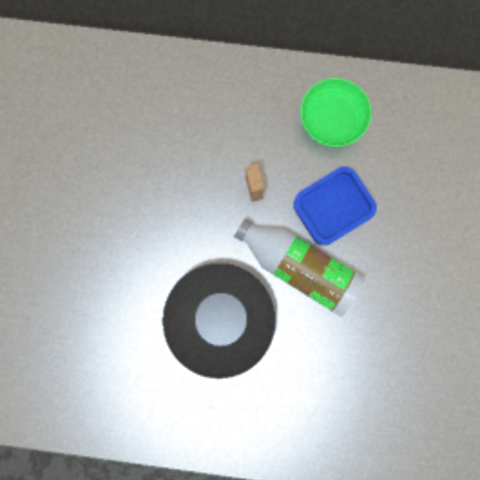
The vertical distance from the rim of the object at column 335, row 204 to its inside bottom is 1.9 centimeters.
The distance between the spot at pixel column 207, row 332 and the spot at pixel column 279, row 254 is 15.4 centimeters.
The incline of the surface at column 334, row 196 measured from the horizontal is 0 degrees.
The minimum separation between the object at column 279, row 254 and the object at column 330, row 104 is 13.4 centimeters.
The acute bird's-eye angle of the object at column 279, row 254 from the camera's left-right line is 32 degrees.
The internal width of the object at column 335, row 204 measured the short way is 7.0 centimeters.
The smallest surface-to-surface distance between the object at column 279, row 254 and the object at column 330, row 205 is 1.0 centimeters.
